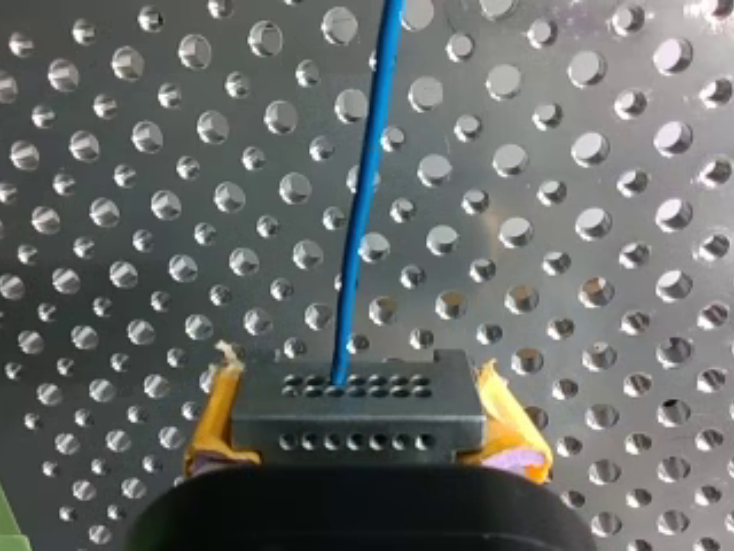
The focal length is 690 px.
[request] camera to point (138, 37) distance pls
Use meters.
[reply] Around 0.188 meters.
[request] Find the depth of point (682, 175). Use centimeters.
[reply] It's 18.2 centimeters away.
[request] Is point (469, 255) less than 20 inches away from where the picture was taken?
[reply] yes
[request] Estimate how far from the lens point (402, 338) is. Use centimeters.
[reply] Depth: 21.0 centimeters.
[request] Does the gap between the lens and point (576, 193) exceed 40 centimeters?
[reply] no
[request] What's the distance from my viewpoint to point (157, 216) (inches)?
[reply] Point (157, 216) sits about 8.1 inches away.
